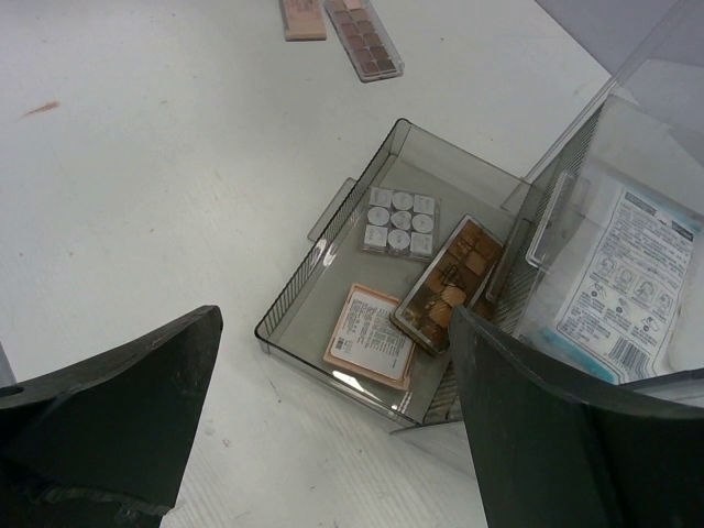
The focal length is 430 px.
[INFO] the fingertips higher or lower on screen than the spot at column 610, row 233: lower
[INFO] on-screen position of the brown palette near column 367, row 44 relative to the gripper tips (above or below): above
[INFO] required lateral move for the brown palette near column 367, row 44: right
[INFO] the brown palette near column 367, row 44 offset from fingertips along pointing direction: 43.1 centimetres
